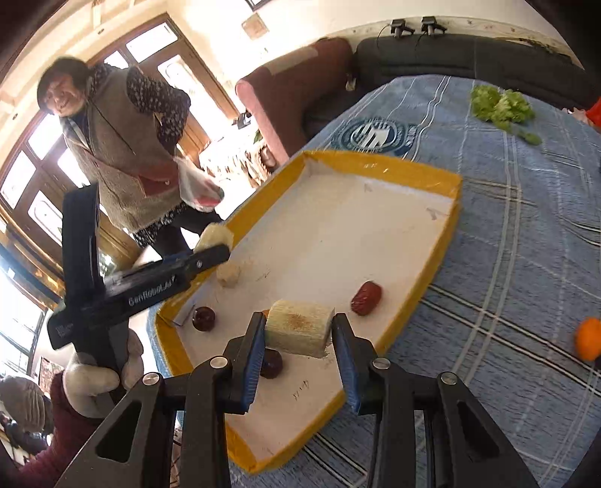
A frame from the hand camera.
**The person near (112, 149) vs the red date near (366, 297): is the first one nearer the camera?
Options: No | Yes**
No

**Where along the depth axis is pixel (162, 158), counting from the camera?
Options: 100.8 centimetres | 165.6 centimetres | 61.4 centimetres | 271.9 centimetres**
61.4 centimetres

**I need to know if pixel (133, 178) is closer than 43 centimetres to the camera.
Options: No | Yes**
No

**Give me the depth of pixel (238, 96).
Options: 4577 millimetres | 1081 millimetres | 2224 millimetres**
1081 millimetres

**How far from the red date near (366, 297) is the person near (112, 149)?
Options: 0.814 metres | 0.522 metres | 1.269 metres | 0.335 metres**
0.814 metres

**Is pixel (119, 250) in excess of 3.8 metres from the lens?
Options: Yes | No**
No

